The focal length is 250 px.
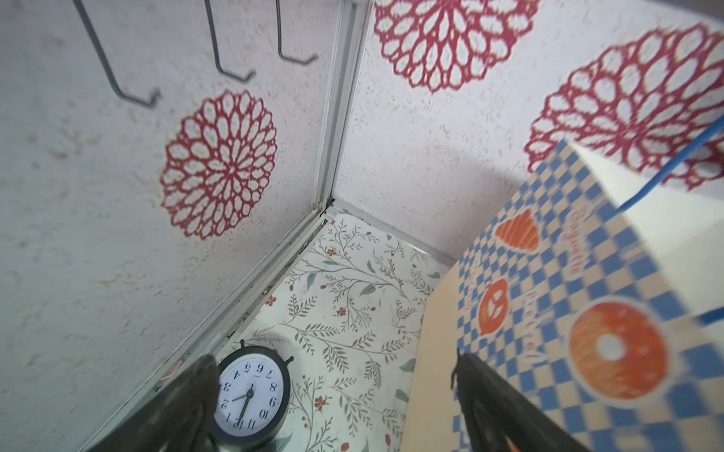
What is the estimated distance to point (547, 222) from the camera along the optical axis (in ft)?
0.692

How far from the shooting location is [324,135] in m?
0.464

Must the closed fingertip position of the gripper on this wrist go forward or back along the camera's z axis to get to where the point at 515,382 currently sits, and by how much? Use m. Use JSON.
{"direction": "back", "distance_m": 0.024}

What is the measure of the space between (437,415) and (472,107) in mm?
367

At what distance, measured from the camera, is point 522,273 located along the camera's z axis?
0.216 meters

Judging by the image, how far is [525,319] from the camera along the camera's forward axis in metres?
0.189

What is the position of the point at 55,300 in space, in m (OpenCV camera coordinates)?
(-0.215, 0.054, 0.190)

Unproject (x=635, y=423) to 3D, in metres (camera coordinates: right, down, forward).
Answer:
(0.126, 0.079, 0.108)

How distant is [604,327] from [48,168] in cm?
33.2

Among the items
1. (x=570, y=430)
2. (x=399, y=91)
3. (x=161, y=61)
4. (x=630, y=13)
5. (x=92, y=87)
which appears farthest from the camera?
(x=399, y=91)

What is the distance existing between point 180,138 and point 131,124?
4.0 cm

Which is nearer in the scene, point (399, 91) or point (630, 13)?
point (630, 13)

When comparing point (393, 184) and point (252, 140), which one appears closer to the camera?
point (252, 140)

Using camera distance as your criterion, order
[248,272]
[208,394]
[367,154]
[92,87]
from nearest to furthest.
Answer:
[208,394] < [92,87] < [248,272] < [367,154]

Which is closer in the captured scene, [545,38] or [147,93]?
[147,93]

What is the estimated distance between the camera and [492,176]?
40.4 cm

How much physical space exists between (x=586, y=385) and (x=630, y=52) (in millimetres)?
347

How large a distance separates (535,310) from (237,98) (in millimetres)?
315

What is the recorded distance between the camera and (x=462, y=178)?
1.399ft

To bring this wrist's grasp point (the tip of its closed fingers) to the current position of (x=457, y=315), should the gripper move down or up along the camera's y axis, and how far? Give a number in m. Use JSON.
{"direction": "down", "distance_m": 0.048}

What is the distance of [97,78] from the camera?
0.514ft

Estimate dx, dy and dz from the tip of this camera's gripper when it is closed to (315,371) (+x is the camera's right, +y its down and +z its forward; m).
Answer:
(-0.030, 0.122, 0.223)

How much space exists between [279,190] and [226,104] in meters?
0.174

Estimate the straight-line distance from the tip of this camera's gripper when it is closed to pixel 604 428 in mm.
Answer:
132

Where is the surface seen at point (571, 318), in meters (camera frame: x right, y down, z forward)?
(0.143, 0.054, 0.155)

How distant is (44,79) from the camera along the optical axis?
5.39 inches

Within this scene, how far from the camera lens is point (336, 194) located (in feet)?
1.876
